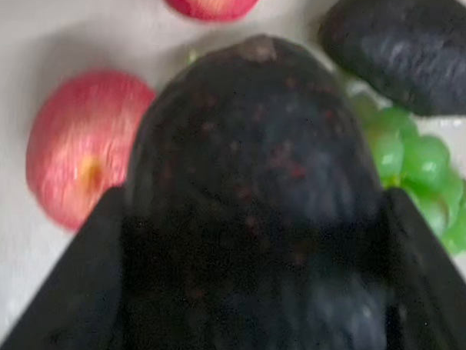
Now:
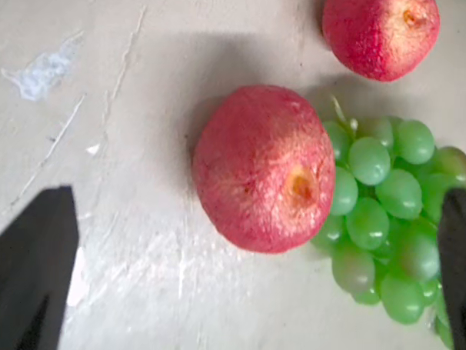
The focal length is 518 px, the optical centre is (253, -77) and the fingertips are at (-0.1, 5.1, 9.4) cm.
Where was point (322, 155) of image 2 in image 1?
[112, 135]
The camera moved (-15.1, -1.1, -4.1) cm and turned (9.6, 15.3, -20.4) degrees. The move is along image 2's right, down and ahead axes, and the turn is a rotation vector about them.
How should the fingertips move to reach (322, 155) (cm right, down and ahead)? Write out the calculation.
Match in image 1: (112, 135)
Lens distortion: small
Without the rotation = (112, 135) rotated by (-9.6, -15.3, 20.4) degrees = (-174, 177)
Disparity in x = -174 - 322 = -496 px
Pixels from centre = -174 - 253 = -427 px
Depth = (focal length · move right - pixels from centre · move ahead) / disparity = (518 · (-15.1) - (-427) · (-4.1)) / (-496) = (-7821.8 - 1750.7) / (-496) = -9572.5 / (-496) = 19.3 cm
Right of the camera ≈ 2.6 cm
Down from the camera ≈ 8.1 cm
From the fingertips = (right, down, depth) - fingertips = (2.6, 8.1, 19.3) - (-0.1, 5.1, 9.4) = (2.7, 3.0, 9.9) cm
Would closing now pinch that exact spot? no
